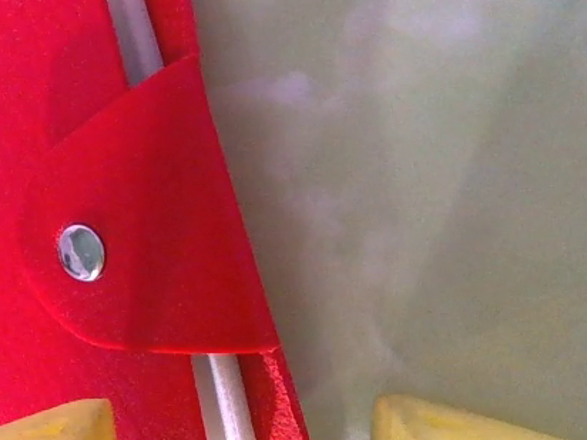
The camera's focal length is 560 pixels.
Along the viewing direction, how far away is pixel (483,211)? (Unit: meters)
Pixel (483,211) sits about 0.085 meters away.
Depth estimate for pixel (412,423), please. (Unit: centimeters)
It's roughly 8.1 centimeters from the lens.
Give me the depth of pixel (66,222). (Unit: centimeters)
I'd estimate 9.3 centimeters.
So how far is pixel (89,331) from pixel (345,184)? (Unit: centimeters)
Looks like 5.1 centimeters.
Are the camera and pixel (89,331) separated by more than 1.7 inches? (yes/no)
yes
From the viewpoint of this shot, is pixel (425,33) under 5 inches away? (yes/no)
yes
